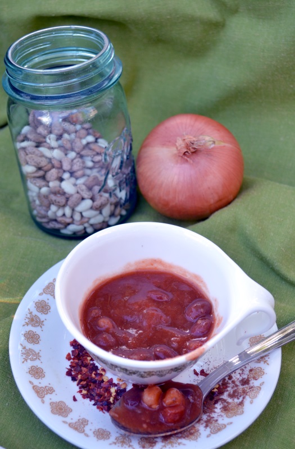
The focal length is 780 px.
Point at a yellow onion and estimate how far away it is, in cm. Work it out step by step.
Location: (190, 166)
Edges: (139, 187), (239, 146)
Size in the image = sqrt((239 - 139)^2 + (187 - 146)^2) = 108 px
True size: about 7.2 cm
Distance from the camera = focal length * true size / size in the image = 780 * 7.2 / 108 = 52.0 cm
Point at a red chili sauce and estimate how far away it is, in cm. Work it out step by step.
Location: (147, 315)
Edges: (81, 315), (213, 316)
Size in the image = sqrt((213 - 81)^2 + (316 - 315)^2) = 132 px
True size: about 7.0 cm
Distance from the camera = focal length * true size / size in the image = 780 * 7.0 / 132 = 41.4 cm
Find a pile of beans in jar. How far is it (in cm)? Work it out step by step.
Location: (74, 173)
Edges: (31, 111), (111, 225)
Size in the image = sqrt((111 - 31)^2 + (225 - 111)^2) = 139 px
True size: about 9.0 cm
Distance from the camera = focal length * true size / size in the image = 780 * 9.0 / 139 = 50.5 cm
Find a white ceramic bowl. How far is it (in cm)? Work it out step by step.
Location: (169, 257)
Edges: (58, 274), (272, 305)
Size in the image = sqrt((272 - 58)^2 + (305 - 274)^2) = 216 px
True size: about 11.5 cm
Distance from the camera = focal length * true size / size in the image = 780 * 11.5 / 216 = 41.5 cm
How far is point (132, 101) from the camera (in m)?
0.61
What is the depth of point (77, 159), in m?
0.49
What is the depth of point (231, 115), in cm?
59.9
